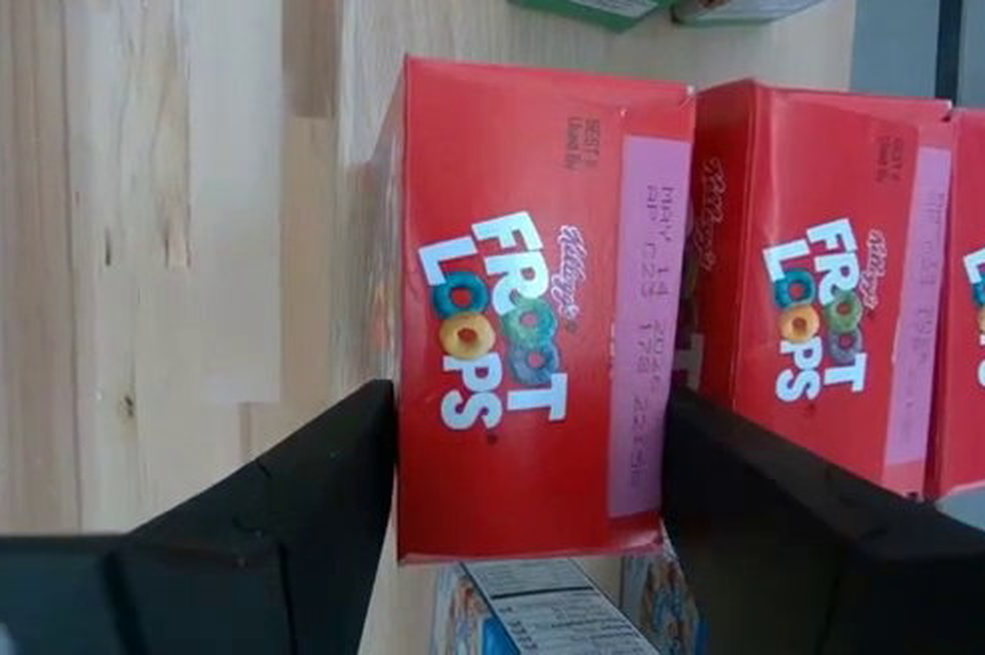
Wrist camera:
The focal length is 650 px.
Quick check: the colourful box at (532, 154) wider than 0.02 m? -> yes
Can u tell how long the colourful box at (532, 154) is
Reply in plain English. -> About 0.068 m.
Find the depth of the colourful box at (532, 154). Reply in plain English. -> I'd estimate 0.087 m.
